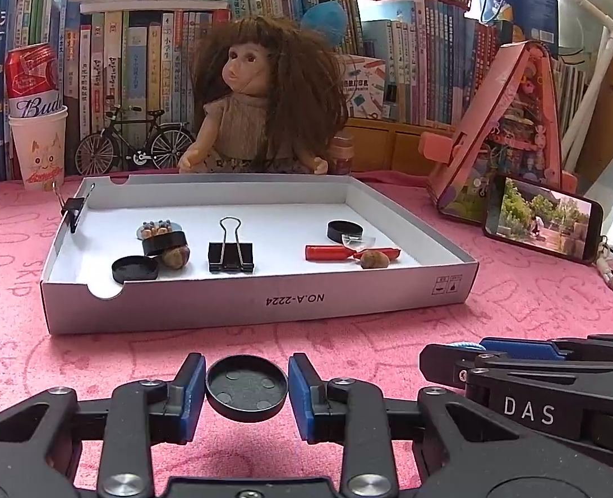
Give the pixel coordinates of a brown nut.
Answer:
[374, 258]

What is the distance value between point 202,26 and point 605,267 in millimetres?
614

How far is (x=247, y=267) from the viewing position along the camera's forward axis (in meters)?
0.308

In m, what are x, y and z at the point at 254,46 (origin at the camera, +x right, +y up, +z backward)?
(-0.055, 0.237, -0.446)

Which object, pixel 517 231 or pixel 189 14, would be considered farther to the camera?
pixel 189 14

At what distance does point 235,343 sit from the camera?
0.232m

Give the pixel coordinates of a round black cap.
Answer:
(247, 387)

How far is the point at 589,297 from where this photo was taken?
361 mm

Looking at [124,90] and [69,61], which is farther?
[124,90]

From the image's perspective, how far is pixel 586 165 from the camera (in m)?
0.695

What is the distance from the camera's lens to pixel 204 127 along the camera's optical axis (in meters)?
0.491

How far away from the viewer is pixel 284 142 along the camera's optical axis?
0.490 meters

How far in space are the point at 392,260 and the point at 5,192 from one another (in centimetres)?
46.2

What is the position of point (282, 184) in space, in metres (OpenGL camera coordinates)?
(-0.026, 0.071, -0.462)

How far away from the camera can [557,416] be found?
0.101m

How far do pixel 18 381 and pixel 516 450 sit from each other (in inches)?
8.43

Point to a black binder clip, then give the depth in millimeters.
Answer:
(231, 257), 308 millimeters

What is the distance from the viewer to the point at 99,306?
0.207m

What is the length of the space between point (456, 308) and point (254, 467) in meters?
0.209

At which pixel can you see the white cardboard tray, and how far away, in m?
(253,302), 0.242 m
